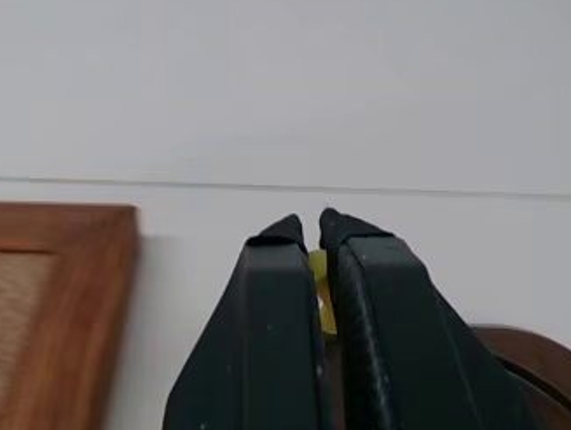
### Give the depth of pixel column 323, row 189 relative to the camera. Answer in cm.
22.7

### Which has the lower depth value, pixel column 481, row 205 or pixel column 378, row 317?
pixel column 378, row 317

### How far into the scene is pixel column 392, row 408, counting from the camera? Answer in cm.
6.3

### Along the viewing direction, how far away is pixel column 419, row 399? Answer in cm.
6.3

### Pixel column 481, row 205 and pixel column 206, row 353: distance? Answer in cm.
17.4

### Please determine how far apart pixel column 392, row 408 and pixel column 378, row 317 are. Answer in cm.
1.1

